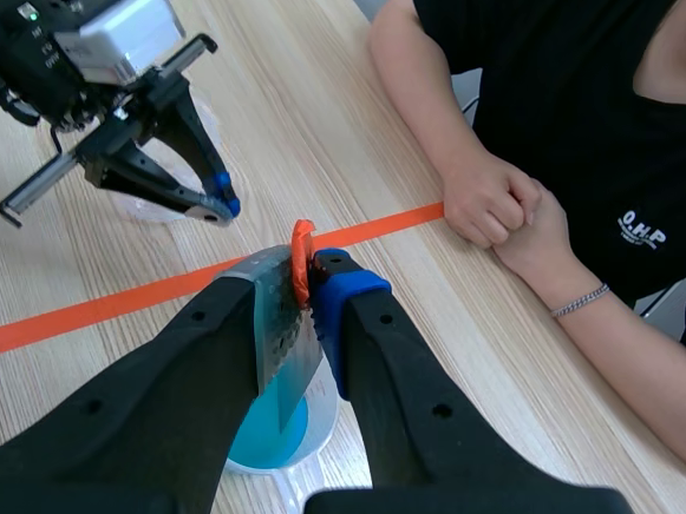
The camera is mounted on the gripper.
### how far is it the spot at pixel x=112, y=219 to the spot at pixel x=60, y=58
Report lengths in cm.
approximately 18cm

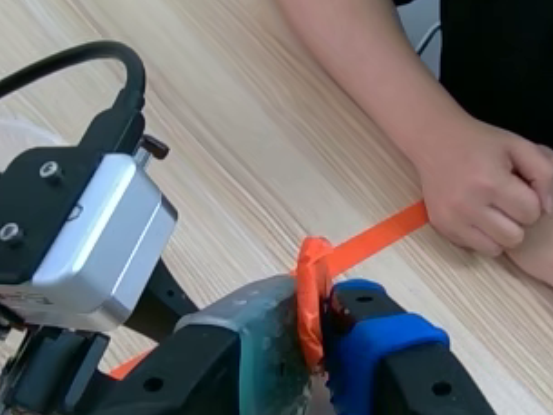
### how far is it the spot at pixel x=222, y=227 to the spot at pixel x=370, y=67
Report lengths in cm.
approximately 20cm

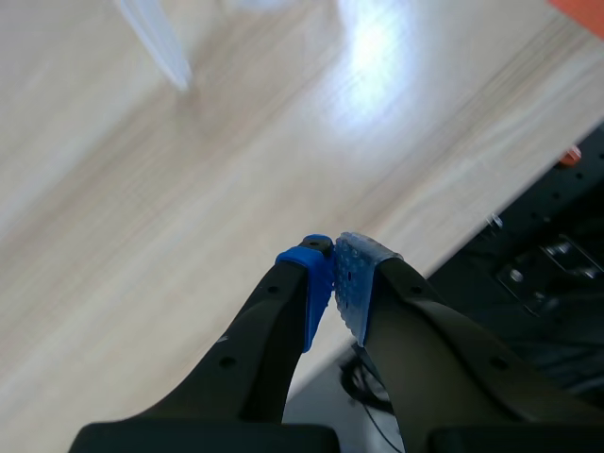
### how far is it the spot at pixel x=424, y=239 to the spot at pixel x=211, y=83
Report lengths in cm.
approximately 16cm

